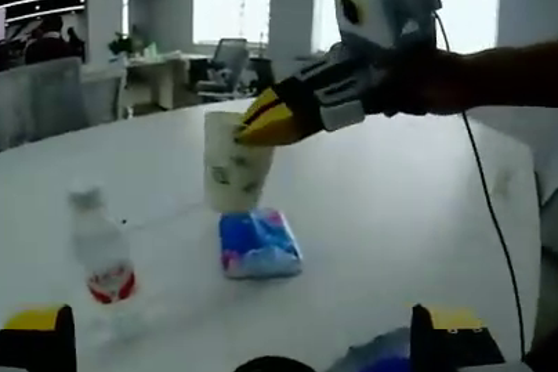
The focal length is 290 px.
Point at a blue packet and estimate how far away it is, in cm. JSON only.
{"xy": [258, 248], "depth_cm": 37.8}
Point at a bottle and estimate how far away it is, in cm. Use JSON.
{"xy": [101, 249], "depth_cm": 22.7}
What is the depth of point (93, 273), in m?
0.230
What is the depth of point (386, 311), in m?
0.299
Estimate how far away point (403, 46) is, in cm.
21.0
